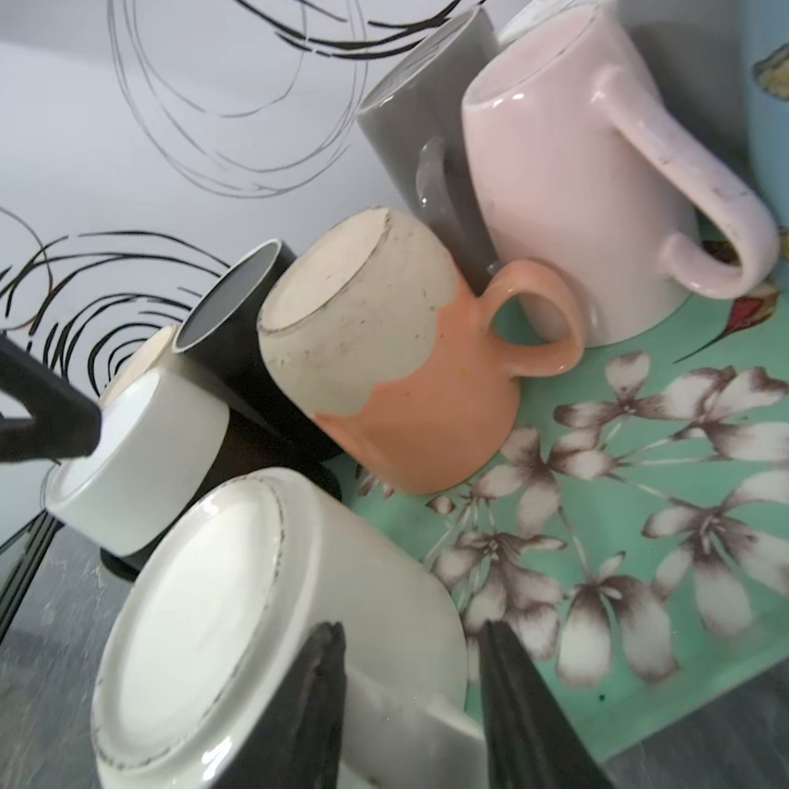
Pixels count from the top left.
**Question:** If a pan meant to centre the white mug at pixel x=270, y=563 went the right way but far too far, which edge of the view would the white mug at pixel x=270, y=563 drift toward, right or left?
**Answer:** right

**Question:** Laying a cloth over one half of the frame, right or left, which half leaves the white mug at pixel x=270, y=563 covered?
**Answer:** left

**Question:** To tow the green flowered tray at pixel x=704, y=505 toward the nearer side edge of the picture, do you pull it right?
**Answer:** yes

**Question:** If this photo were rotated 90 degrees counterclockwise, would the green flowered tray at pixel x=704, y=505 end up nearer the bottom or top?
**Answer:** top

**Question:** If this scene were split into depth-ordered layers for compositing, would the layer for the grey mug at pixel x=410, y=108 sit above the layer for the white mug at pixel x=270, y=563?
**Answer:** no

